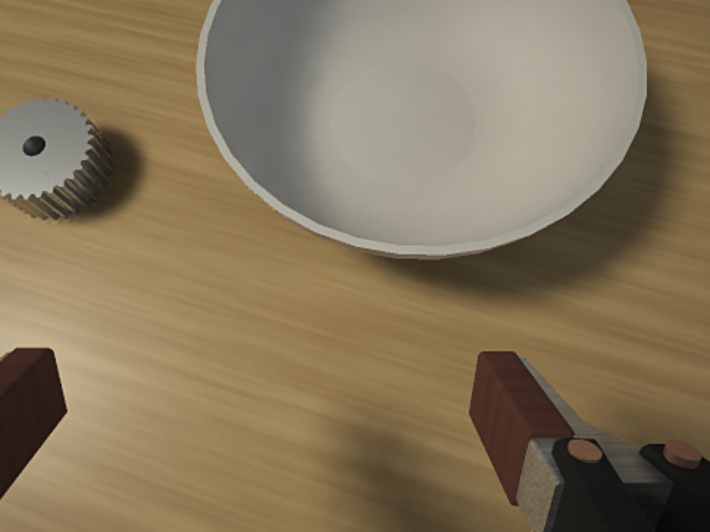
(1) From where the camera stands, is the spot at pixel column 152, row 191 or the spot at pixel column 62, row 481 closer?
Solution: It looks like the spot at pixel column 62, row 481 is nearer.
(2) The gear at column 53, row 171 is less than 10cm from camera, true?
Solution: Nope.
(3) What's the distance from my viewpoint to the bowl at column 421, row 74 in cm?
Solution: 22.8cm from the camera.
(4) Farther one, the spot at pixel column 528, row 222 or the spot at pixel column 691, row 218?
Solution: Probably the spot at pixel column 691, row 218.
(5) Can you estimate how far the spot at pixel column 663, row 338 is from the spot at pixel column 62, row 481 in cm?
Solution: I'd say 23.6cm.
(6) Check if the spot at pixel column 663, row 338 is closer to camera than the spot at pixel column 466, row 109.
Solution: Yep.
